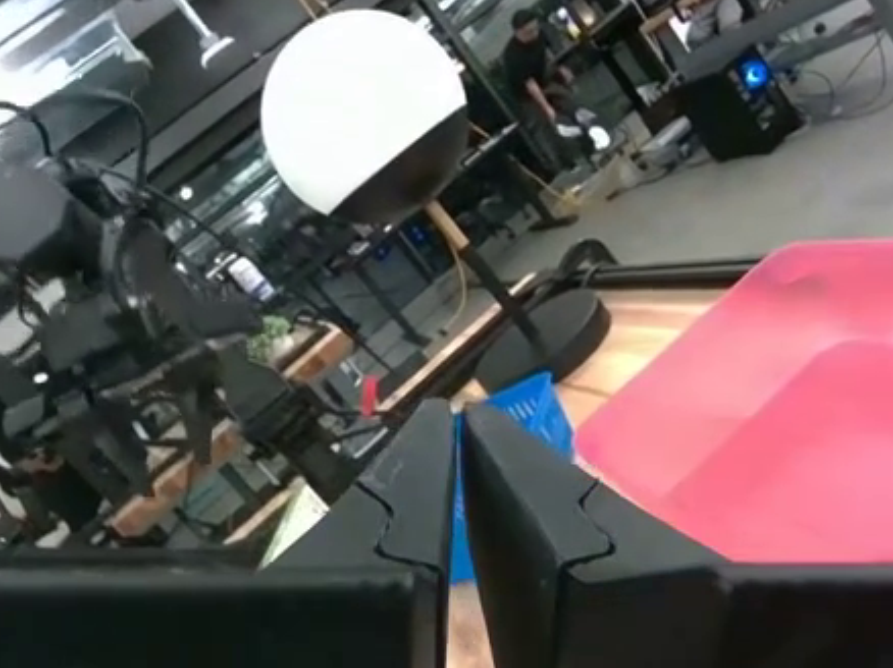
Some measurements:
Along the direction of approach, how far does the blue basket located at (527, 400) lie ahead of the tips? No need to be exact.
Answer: 15 inches
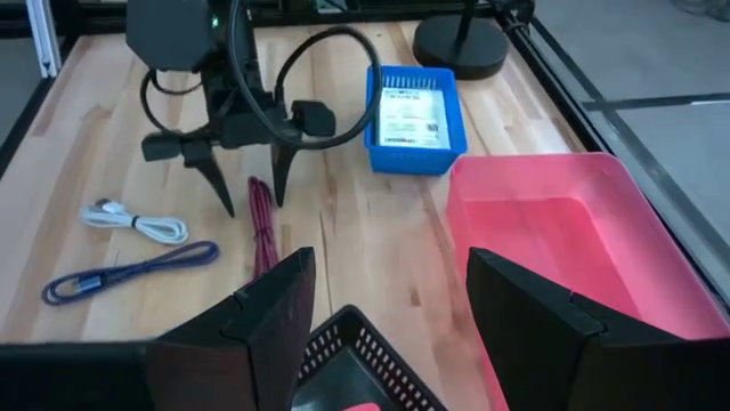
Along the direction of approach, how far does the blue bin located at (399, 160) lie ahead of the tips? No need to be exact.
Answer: 13 inches
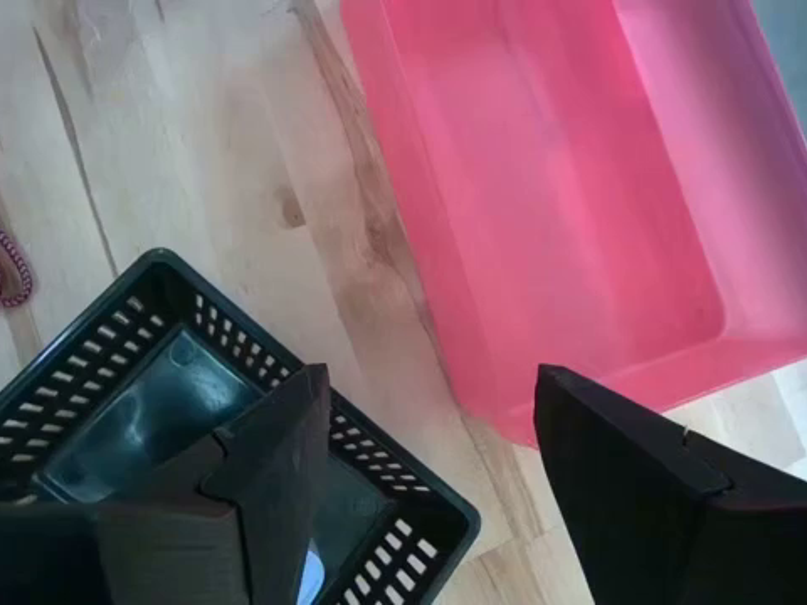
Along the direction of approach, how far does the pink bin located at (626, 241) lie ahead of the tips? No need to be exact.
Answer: 8 inches
